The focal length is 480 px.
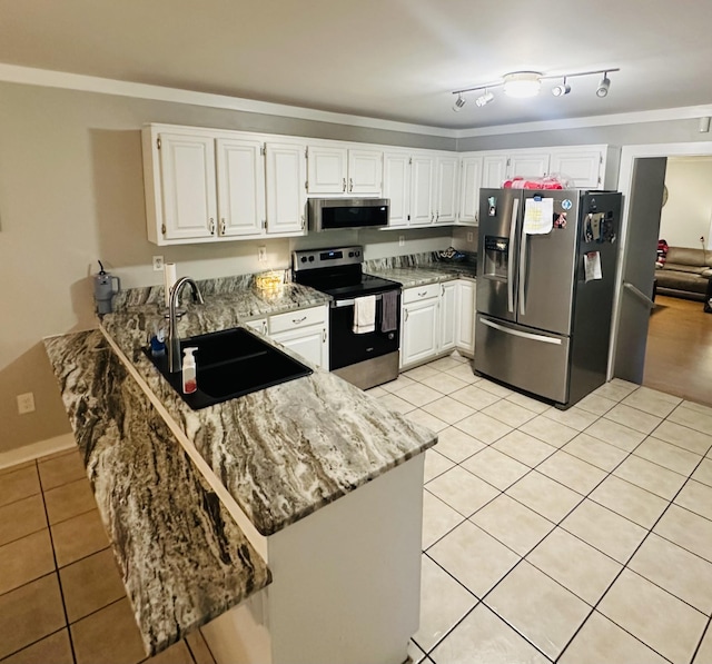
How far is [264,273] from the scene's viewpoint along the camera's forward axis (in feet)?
13.0

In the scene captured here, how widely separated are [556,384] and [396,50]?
282 centimetres

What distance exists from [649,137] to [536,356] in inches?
77.8

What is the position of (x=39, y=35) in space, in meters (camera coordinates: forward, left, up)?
(2.12, 1.40, 1.32)

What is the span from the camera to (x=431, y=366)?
4.85m

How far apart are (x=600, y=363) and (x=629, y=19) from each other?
3.09 metres

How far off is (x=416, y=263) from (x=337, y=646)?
417 cm

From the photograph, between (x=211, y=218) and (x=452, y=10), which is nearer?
(x=452, y=10)

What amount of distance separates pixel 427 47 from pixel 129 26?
1.29 metres

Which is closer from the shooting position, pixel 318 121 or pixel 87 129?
pixel 87 129

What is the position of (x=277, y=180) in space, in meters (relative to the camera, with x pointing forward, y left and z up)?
(3.59, 0.59, 1.13)

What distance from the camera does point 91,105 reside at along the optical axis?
9.73ft

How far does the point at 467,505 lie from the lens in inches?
108

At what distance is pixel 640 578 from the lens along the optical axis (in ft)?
7.38

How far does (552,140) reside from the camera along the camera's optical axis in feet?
14.7

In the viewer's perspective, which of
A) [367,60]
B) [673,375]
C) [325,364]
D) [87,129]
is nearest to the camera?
[367,60]

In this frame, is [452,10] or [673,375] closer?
[452,10]

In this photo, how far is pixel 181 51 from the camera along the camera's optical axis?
2.35 meters

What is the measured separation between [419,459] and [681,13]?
1895 mm

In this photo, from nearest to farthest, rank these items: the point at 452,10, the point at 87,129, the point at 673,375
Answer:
the point at 452,10
the point at 87,129
the point at 673,375

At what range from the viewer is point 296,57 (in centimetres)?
242

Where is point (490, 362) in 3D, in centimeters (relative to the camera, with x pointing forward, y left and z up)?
(444, -124, -28)

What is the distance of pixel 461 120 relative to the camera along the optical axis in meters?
4.53
